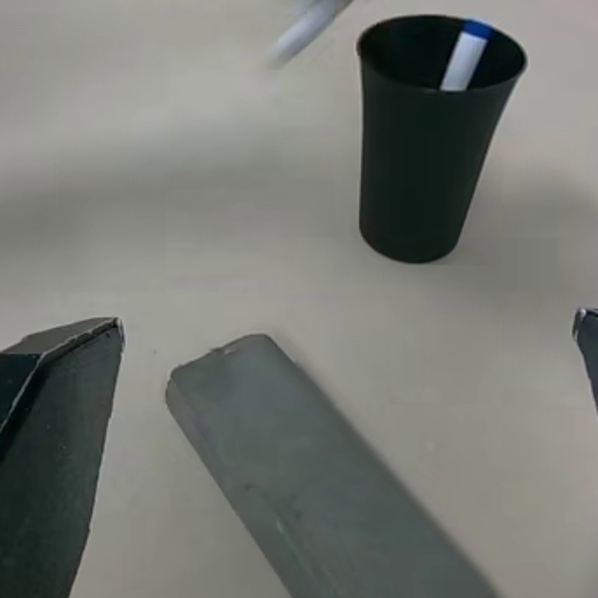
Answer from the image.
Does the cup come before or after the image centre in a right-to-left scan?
before
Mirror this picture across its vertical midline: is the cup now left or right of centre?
left
